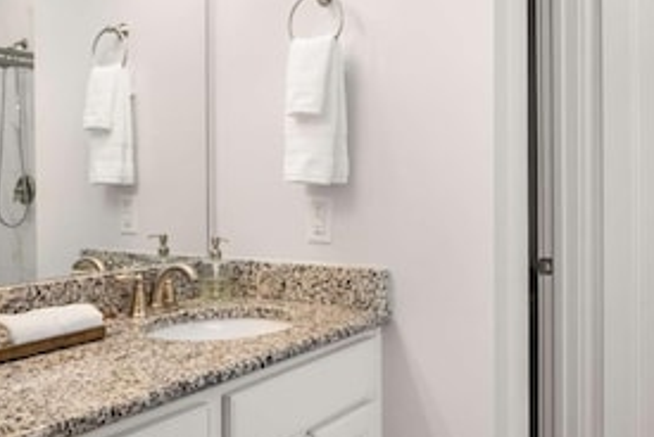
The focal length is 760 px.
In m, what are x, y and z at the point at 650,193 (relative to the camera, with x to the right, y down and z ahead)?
(1.12, -0.09, 2.70)

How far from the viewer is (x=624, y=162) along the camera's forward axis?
268cm

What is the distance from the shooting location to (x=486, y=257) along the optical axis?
1.81m

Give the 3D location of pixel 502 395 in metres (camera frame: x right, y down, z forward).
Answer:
(0.42, 0.42, 1.87)

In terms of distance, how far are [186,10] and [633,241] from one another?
1697 mm

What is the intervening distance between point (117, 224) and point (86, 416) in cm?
99

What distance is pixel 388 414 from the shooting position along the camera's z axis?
6.48 ft

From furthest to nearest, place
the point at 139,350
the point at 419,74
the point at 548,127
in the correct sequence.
the point at 548,127 → the point at 419,74 → the point at 139,350

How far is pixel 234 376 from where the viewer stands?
1424mm

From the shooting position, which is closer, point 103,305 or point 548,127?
point 103,305

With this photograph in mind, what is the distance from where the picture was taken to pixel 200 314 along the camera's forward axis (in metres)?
1.94

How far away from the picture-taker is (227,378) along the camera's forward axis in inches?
55.2

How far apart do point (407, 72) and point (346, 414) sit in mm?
838

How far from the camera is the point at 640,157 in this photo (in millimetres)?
2701

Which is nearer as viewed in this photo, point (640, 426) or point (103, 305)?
point (103, 305)

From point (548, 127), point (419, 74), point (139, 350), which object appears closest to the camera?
point (139, 350)

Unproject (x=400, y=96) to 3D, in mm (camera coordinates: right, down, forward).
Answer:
(183, -311, 1907)

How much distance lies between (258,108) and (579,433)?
1463mm

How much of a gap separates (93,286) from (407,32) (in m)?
1.01

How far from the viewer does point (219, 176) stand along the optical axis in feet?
7.30

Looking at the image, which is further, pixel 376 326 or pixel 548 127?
pixel 548 127

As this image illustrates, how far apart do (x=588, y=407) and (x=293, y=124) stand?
143cm

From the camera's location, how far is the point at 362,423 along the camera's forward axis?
1869 millimetres
